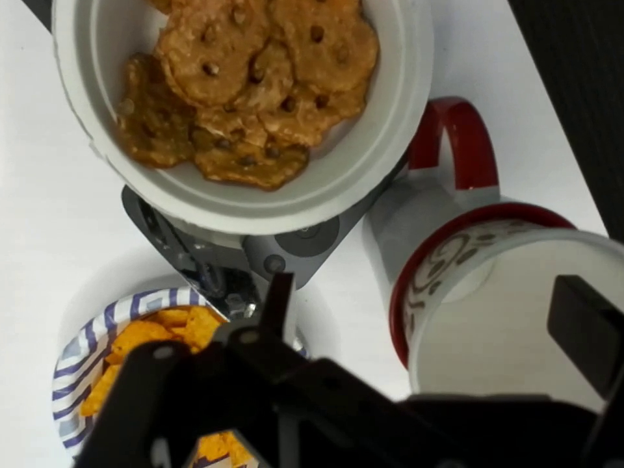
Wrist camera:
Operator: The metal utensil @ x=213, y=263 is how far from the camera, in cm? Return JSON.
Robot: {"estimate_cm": 25.0}
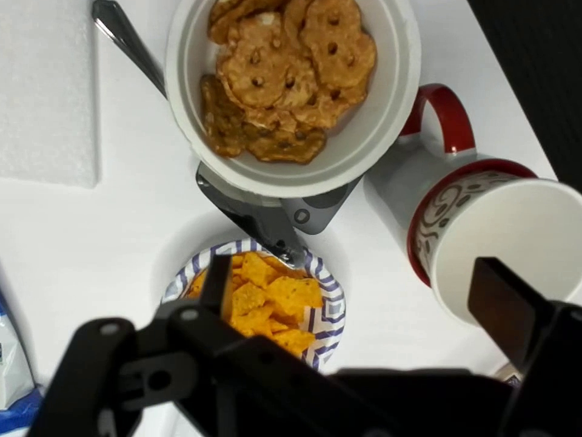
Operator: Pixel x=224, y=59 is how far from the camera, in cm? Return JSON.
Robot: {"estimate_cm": 28.6}
